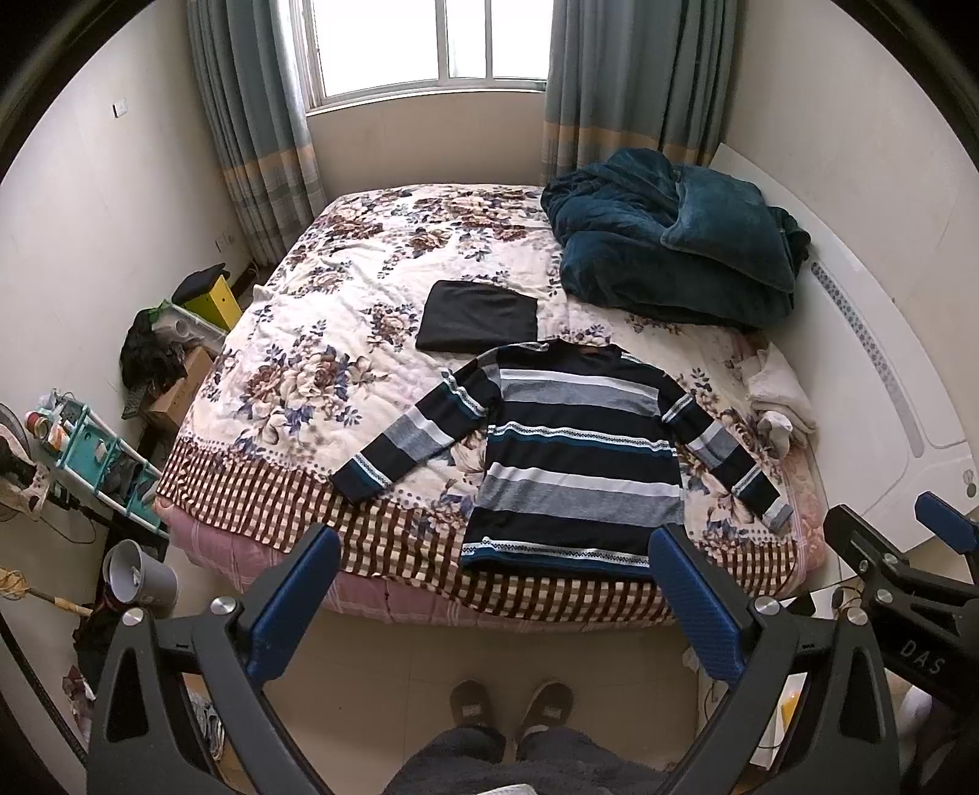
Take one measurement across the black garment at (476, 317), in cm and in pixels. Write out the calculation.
Physical size ≈ 31.4 cm
Edge pixels: (423, 315), (536, 320)
Apparent size = √((536 − 423)² + (320 − 315)²) = 113 px
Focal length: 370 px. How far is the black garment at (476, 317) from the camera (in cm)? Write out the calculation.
Depth = focal length × physical size ÷ apparent size = 370 × 31.4 ÷ 113 = 102.8 cm
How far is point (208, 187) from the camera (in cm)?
146.7
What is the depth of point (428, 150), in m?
1.600
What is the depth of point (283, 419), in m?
0.835
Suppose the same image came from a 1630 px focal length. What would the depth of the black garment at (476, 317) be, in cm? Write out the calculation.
Depth = focal length × physical size ÷ apparent size = 1630 × 31.4 ÷ 113 = 452.9 cm
